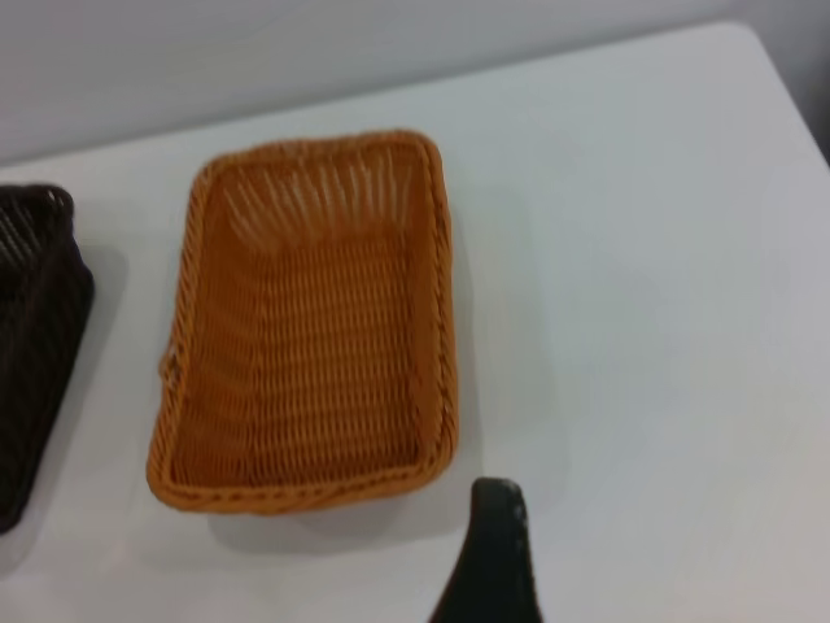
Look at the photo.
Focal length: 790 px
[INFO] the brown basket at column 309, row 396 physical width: 19.6 centimetres
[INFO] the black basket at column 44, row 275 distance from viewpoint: 59.5 centimetres
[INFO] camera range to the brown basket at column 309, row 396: 58.9 centimetres
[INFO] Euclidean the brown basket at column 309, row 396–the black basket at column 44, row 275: 21.7 centimetres
